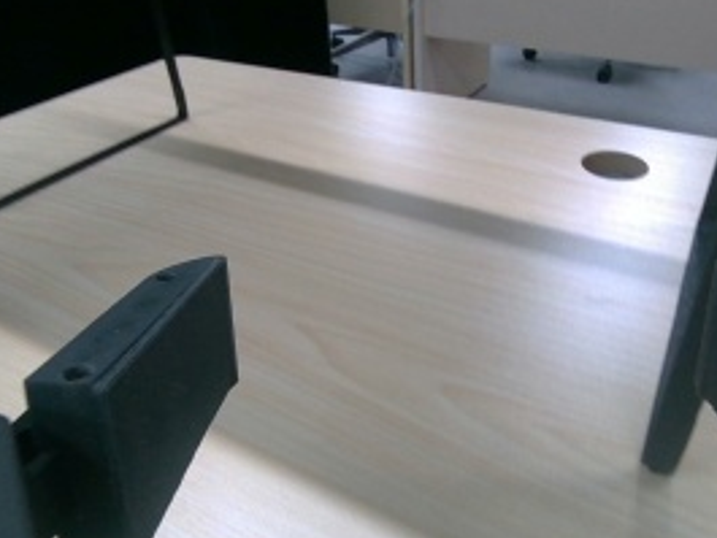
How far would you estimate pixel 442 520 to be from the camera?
0.172 m

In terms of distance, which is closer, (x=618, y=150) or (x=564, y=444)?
(x=564, y=444)

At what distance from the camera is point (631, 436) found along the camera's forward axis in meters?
0.187

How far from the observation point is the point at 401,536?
17.0 centimetres

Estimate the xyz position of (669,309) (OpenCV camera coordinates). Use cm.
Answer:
(12.9, 1.7, 23.3)

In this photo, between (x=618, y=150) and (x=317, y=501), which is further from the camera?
(x=618, y=150)

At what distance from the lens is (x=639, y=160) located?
33.6cm

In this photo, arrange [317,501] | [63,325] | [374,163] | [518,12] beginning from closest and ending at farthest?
[317,501] → [63,325] → [374,163] → [518,12]

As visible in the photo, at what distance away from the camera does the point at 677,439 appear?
166mm

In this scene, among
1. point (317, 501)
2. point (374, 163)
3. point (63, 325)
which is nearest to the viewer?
point (317, 501)

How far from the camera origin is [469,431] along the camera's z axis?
0.196m

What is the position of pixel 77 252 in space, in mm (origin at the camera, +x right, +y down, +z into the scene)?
(-141, -9, 309)

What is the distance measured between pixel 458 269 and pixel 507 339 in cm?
5.0

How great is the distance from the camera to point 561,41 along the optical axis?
135.6cm

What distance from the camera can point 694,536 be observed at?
0.159 metres

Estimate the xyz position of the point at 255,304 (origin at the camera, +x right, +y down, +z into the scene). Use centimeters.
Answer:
(-4.4, 1.5, 26.3)

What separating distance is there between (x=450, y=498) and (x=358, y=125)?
0.294m

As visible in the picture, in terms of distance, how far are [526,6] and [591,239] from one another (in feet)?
4.172

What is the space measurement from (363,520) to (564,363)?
0.306 feet

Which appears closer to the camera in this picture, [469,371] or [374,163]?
[469,371]

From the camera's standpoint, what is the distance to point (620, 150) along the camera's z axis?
349 millimetres

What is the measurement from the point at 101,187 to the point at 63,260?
0.257 ft

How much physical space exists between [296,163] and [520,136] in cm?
14.8
